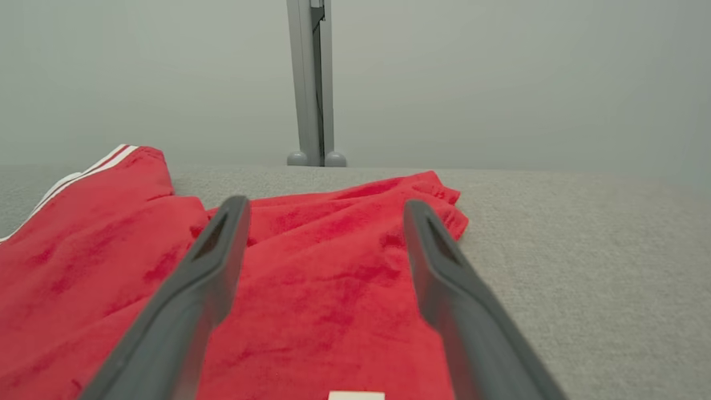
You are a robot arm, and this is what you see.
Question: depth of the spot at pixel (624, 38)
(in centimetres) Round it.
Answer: Maybe 57cm.

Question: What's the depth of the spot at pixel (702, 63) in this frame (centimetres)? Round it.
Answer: Looks like 58cm.

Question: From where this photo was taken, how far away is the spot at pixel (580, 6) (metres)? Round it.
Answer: The depth is 0.55m.

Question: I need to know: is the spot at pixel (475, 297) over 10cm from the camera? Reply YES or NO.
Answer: NO

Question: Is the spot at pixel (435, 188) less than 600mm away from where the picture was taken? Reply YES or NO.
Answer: YES

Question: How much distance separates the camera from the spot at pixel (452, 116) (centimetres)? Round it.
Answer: 66cm, roughly.

